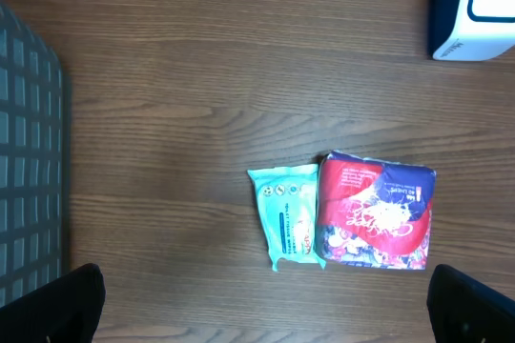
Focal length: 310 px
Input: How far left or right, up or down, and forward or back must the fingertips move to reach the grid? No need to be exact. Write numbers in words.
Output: left by twenty-one centimetres, up by three centimetres, forward by twenty centimetres
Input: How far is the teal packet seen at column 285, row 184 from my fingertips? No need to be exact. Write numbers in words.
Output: twenty-eight centimetres
